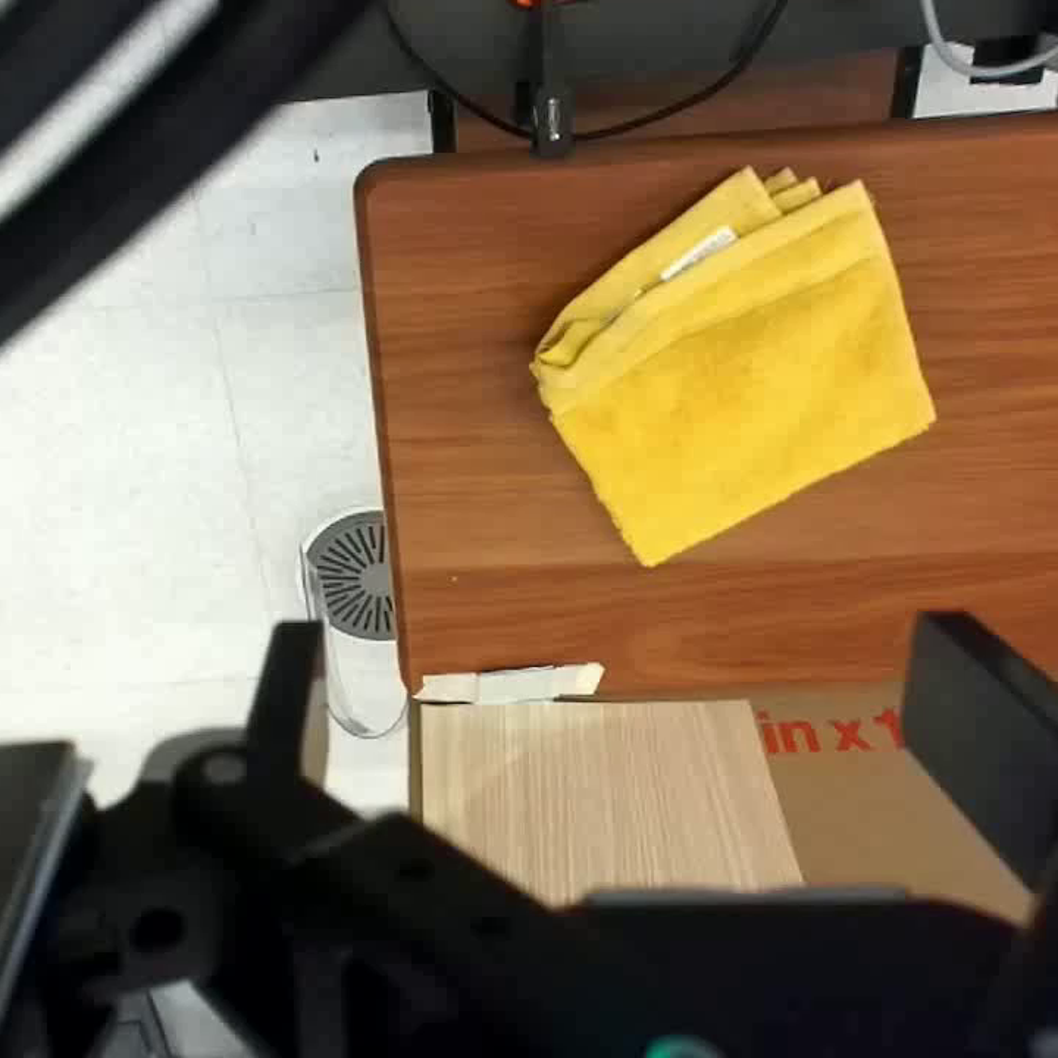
Query: To spot the yellow towel @ (725, 362) near the beginning of an edge-to-edge sweep of the photo, should the sweep begin at the right or left edge?
Result: Right
Query: Sliding the yellow towel @ (725, 362) straight sideways out of the frame, which way is the longer trip, left or right?
Result: Left
